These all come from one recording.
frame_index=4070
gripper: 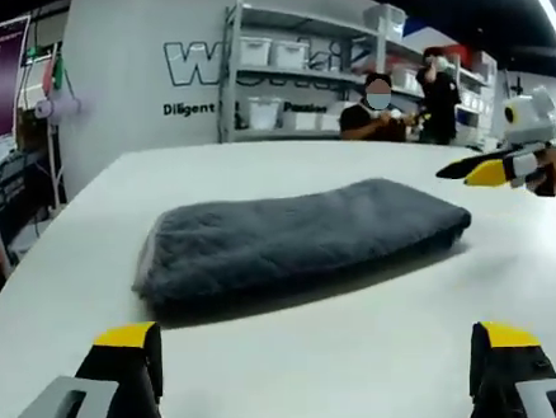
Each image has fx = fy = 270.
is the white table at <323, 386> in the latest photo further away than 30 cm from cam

no

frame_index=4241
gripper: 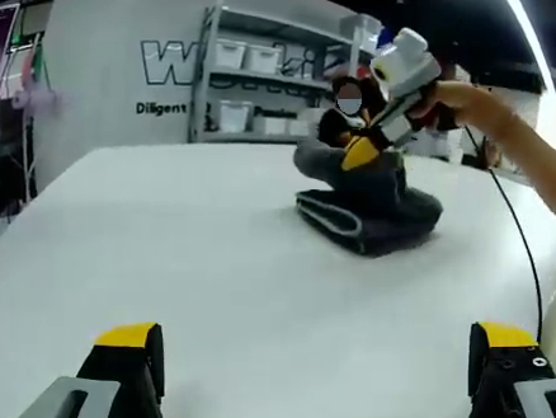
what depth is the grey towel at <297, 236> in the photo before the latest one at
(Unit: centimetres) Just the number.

23.7

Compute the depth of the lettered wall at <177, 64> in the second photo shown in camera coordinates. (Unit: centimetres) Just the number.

228.5

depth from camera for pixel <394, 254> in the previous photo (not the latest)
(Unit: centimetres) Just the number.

27.3

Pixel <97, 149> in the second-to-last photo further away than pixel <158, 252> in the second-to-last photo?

yes

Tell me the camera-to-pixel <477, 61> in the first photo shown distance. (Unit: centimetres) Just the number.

346.9

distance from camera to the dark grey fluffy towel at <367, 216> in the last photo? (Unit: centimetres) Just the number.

30.1

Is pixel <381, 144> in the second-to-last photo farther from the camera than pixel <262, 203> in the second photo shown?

yes

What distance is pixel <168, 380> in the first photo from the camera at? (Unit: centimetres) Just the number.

13.1

